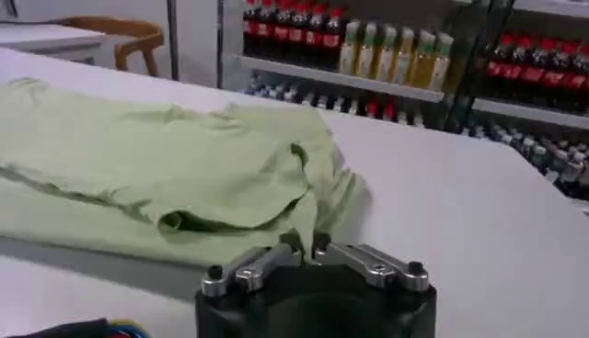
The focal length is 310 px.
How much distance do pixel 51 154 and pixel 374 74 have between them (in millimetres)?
1153

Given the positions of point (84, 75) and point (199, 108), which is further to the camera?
point (84, 75)

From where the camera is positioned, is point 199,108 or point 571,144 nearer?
point 199,108

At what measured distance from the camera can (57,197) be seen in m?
0.287

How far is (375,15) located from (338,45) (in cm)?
37.4

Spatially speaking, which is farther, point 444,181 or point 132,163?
point 444,181

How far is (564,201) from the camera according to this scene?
417 mm

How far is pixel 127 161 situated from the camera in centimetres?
35.7

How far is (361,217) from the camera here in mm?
319

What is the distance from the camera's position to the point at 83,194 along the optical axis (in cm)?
29.2

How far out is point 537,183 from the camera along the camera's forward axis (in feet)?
1.490

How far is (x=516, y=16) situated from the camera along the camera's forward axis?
4.194ft

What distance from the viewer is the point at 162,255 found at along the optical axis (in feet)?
0.777

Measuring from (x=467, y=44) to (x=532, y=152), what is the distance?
0.547m

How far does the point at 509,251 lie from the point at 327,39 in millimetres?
1113

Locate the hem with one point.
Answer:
[294,221]

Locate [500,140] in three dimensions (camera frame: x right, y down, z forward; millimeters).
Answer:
(841, -145, 1256)

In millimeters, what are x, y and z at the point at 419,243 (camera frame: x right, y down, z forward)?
(118, 67, 295)
